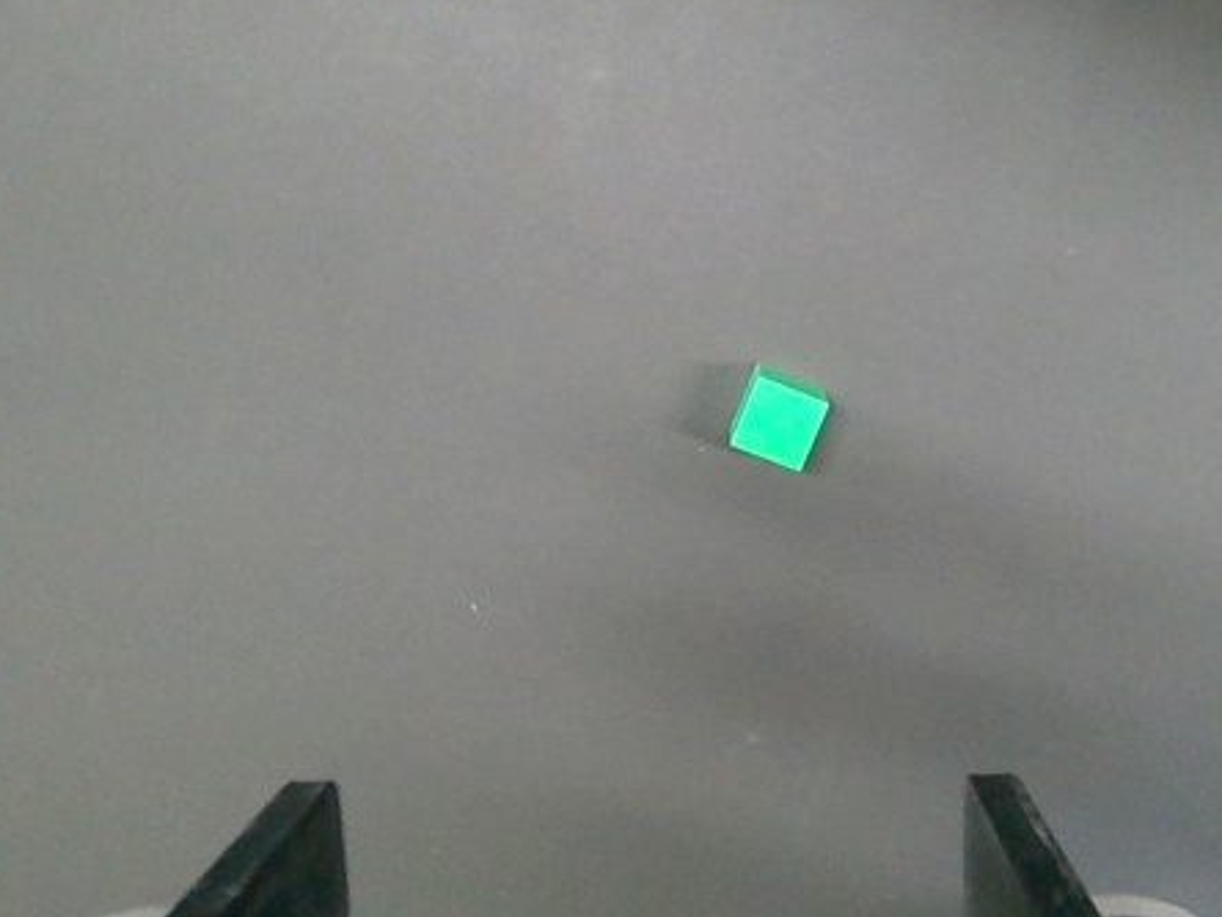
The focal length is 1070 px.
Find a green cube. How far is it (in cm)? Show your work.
Position in the image: (780, 417)
Opposite edges: (764, 457), (795, 378)
Apparent size = √((795 - 764)² + (457 - 378)²) = 85 px
Physical size ≈ 4.0 cm
Depth = focal length × physical size / apparent size = 1070 × 4.0 / 85 = 50.4 cm
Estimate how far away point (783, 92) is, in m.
0.487
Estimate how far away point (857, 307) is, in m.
0.510
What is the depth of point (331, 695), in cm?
55.3
